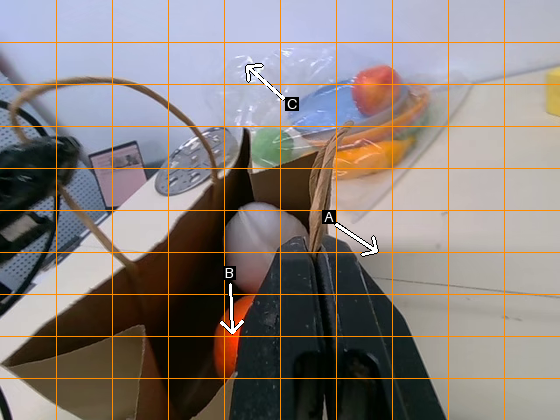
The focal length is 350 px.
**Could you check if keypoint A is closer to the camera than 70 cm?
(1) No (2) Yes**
2

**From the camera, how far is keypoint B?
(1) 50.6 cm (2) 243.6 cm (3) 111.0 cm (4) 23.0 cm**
4

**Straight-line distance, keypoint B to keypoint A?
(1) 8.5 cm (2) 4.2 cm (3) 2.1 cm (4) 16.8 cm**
4

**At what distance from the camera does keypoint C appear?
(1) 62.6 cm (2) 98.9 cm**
1

